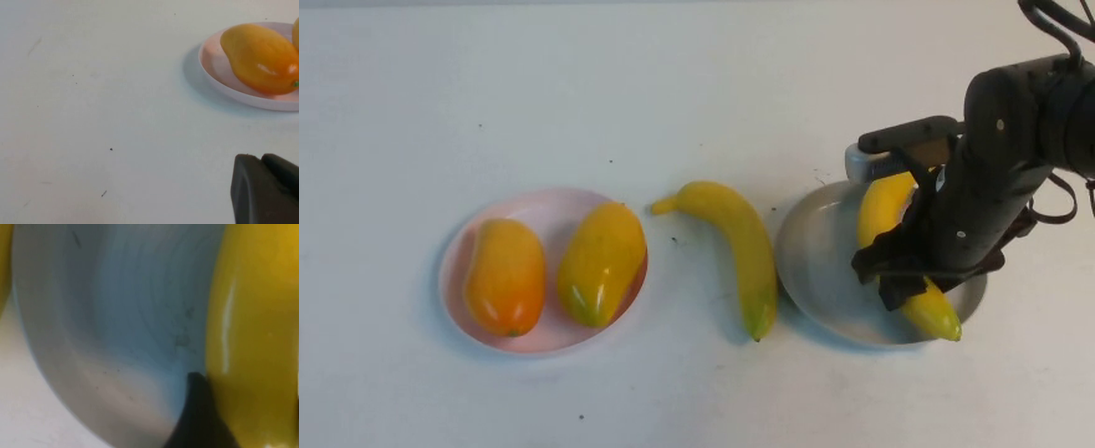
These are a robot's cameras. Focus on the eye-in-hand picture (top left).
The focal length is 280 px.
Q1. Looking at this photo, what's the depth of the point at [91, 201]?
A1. About 10.1 inches.

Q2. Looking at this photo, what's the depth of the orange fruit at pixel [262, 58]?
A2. About 11.6 inches.

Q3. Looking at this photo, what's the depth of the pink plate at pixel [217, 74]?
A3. About 14.8 inches.

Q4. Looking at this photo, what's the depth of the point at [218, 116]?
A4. About 12.5 inches.

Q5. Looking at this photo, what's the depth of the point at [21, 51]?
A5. About 19.6 inches.

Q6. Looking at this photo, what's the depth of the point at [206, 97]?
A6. About 13.6 inches.

